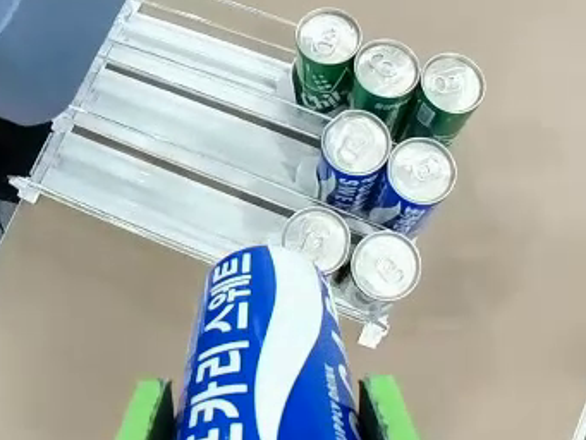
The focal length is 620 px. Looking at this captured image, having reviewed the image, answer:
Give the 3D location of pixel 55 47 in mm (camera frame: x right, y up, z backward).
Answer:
(-136, 100, -329)

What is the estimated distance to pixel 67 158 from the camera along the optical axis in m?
0.592

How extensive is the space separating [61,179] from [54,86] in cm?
25.9

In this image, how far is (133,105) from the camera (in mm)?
605

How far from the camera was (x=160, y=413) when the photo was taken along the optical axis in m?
0.134

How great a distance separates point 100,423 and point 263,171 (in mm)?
286

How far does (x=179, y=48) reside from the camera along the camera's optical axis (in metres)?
0.620

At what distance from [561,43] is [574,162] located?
14.1 cm

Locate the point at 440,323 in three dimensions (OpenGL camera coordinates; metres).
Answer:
(0.138, -0.097, -0.562)

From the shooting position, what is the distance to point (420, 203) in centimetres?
44.1

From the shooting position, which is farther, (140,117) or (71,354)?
(140,117)

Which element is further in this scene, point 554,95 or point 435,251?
point 554,95

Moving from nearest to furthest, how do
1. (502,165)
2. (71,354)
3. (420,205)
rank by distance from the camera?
(420,205), (71,354), (502,165)

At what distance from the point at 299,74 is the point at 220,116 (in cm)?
12.2

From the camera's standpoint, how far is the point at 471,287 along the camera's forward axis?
570mm

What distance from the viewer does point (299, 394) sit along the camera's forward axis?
0.132 metres

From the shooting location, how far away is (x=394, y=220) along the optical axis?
1.669 ft

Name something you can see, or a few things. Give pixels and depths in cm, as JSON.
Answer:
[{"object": "can", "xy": [267, 435], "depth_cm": 11.8}]
